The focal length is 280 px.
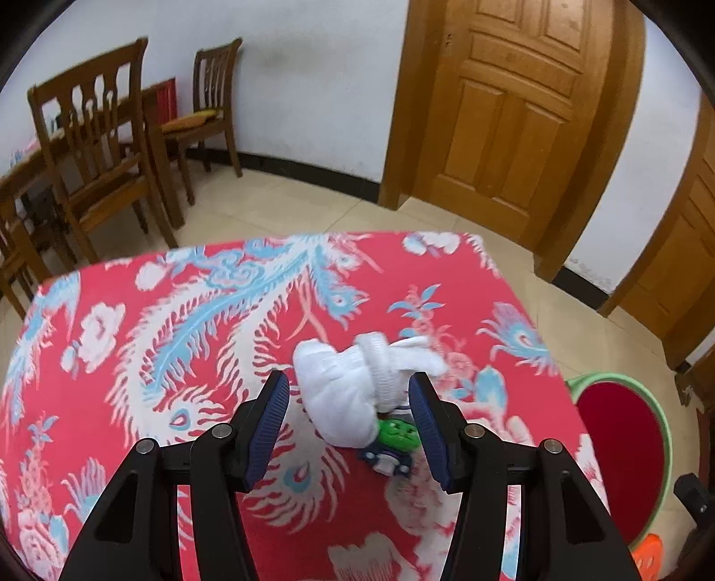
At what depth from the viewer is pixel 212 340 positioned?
0.180 metres

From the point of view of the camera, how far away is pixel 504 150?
3.340 ft

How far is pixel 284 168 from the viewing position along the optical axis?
1.464 metres

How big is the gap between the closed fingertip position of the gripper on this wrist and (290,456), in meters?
0.061

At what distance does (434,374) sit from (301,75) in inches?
58.71

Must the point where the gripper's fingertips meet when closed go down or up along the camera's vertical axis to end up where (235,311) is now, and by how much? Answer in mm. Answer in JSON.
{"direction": "up", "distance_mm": 30}

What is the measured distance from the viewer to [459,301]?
0.227m

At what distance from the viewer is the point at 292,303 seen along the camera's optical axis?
0.208 m

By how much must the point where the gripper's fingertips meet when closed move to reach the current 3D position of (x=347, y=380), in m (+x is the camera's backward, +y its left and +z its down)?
(-0.001, 0.001, 0.002)

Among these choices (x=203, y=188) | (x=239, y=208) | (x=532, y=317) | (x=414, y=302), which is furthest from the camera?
(x=203, y=188)

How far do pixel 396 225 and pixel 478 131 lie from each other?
0.648m

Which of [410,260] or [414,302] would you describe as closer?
[414,302]

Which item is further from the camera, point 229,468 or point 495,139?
point 495,139

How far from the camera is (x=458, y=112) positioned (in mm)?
1006

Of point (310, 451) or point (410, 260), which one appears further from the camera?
point (410, 260)

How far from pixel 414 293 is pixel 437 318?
0.097ft

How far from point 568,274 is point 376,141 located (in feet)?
3.716

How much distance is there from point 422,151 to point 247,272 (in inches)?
53.40

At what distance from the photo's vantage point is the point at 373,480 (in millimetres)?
132

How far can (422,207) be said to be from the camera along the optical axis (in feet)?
4.576

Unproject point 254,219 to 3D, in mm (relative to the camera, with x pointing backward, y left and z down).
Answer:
(-1232, 466, -419)

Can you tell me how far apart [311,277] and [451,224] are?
1.282 meters

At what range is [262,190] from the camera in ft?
4.654

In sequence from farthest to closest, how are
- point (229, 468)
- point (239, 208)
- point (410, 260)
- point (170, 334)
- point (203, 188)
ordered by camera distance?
point (203, 188) → point (239, 208) → point (410, 260) → point (170, 334) → point (229, 468)

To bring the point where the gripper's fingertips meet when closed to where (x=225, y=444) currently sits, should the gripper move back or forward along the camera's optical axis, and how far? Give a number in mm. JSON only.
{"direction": "back", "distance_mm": 61}

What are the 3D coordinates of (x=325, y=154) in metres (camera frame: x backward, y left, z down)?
(-1.303, 0.137, -0.802)

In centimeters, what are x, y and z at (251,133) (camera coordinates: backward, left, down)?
(-137.3, 61.1, -105.7)
